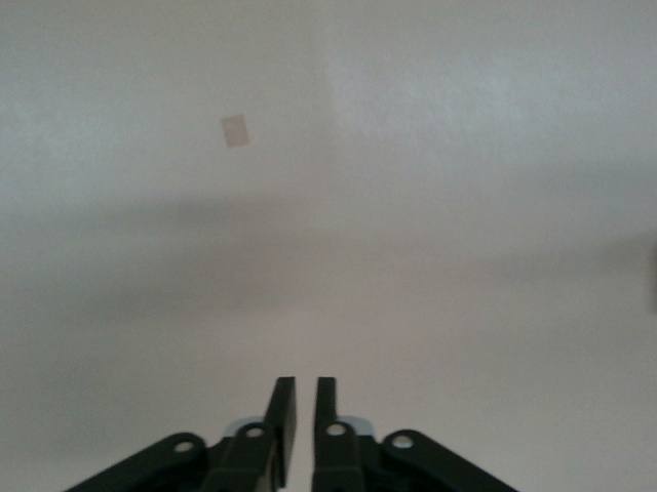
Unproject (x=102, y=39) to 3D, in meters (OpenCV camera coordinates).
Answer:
(-0.220, -0.203, 0.378)

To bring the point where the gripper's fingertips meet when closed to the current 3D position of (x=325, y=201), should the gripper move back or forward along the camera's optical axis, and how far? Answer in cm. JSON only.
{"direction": "forward", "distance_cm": 25.9}

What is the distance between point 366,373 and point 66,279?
1.166ft

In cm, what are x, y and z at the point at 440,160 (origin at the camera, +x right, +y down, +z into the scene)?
(11.5, -9.5, 41.8)

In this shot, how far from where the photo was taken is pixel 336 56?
389 millimetres

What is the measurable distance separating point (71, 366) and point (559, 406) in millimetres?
595

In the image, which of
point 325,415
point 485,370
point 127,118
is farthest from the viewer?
point 485,370

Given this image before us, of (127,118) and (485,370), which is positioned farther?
(485,370)

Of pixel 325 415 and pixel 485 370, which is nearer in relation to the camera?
pixel 325 415

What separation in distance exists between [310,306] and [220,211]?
144mm

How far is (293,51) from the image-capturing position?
15.22 inches

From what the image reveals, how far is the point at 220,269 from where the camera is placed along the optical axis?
0.437 m

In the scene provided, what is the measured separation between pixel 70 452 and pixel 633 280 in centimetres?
70.8

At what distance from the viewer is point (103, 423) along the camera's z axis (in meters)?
0.478

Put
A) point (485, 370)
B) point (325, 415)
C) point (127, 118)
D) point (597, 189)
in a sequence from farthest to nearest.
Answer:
point (485, 370)
point (597, 189)
point (127, 118)
point (325, 415)

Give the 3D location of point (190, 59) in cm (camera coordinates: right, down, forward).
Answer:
(-13.8, -18.6, 38.5)

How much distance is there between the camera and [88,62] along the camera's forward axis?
382mm

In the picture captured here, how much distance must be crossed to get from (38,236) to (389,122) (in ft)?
1.280

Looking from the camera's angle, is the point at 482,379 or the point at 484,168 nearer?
the point at 484,168

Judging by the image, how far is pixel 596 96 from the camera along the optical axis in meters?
0.408

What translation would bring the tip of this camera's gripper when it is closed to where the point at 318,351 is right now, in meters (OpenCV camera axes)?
(-0.005, 0.055, 0.301)

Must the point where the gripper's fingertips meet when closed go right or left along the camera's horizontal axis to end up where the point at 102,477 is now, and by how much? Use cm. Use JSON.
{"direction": "left", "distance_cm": 4.6}

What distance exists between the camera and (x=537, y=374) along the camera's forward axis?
484 mm

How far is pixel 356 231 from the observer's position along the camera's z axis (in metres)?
0.432

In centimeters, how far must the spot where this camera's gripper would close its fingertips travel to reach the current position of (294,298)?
28.6

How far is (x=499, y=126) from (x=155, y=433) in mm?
531

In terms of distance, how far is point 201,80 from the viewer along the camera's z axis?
390mm
